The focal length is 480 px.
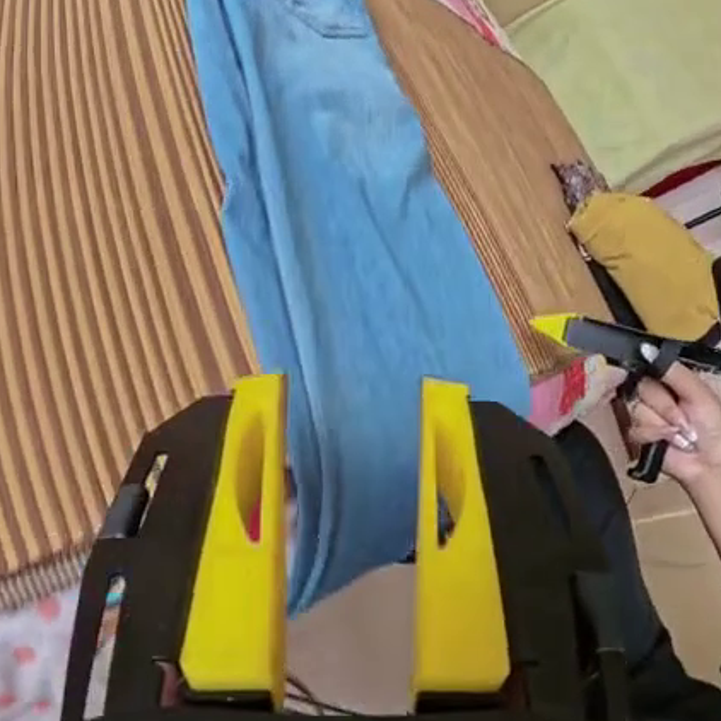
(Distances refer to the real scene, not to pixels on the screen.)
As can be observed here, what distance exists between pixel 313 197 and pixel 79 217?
0.165m

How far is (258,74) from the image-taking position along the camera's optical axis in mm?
327

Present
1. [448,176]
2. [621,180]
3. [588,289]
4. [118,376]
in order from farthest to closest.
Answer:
[621,180], [588,289], [448,176], [118,376]

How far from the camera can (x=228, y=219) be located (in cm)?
26.1

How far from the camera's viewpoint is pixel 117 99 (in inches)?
9.54

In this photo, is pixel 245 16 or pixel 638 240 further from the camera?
pixel 638 240

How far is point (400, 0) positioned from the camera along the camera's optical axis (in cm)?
73.2

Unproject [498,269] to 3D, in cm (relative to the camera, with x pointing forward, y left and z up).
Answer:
(50.7, -14.9, 10.0)

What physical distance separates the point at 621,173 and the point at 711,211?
0.564 metres

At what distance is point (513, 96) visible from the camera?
98.0 centimetres

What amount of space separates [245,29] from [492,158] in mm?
458

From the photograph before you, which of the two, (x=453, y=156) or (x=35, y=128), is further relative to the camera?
(x=453, y=156)

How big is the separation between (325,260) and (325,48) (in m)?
0.265

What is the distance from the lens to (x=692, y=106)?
1686mm

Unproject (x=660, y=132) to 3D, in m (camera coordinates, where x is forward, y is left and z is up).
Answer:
(1.785, -1.328, 1.036)

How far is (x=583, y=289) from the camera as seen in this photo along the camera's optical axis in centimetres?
76.6

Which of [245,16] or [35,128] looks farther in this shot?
[245,16]

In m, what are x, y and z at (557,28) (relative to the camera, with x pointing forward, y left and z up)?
(1.931, -0.950, 1.629)

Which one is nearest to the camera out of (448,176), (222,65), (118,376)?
(118,376)

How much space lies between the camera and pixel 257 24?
0.362 meters

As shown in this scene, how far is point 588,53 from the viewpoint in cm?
188.0

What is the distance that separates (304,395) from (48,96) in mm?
220

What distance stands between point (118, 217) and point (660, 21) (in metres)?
2.591
